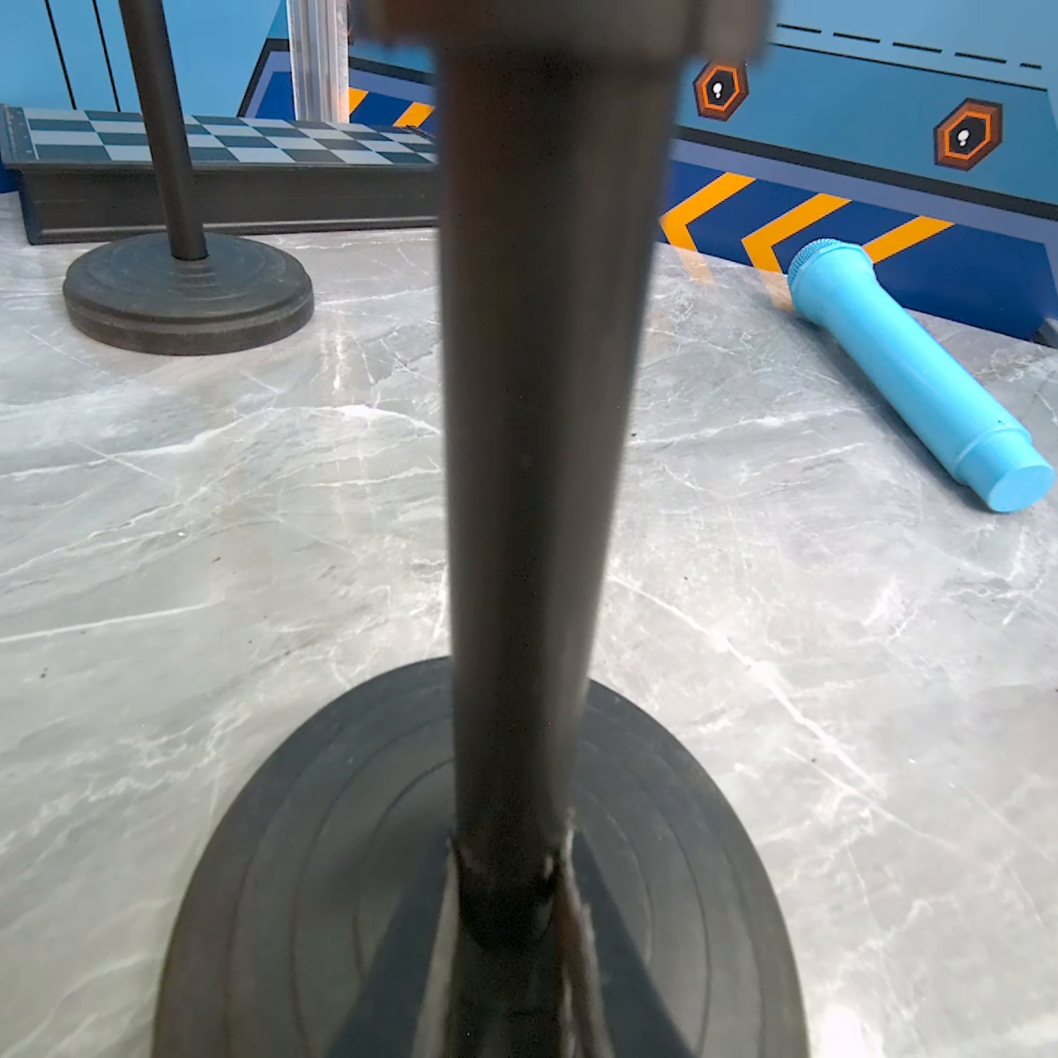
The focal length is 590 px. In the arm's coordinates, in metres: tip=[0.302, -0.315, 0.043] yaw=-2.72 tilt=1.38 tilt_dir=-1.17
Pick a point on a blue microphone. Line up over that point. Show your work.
Blue microphone: at (917, 376)
Spot straight below the gripper: (511, 853)
Error right in the image: about 0.208 m
Error up in the image: about 0.233 m
Image right, in the arm's axes = (cos(yaw), sin(yaw)) = (cos(-2.72), sin(-2.72)) = (-0.912, -0.409)
Image up, in the arm's axes = (-sin(yaw), cos(yaw)) = (0.409, -0.912)
Move = error right * image right + error up * image up = 0.208 * (-0.912, -0.409) + 0.233 * (0.409, -0.912) = (-0.094, -0.298) m
Target = tip + move = (0.302, -0.315) + (-0.094, -0.298) = (0.208, -0.613) m
Length of the move = sqrt((-0.094)^2 + (-0.298)^2) = 0.312 m
Already lined up (within 0.02 m)? 0.312 >= 0.02, so no
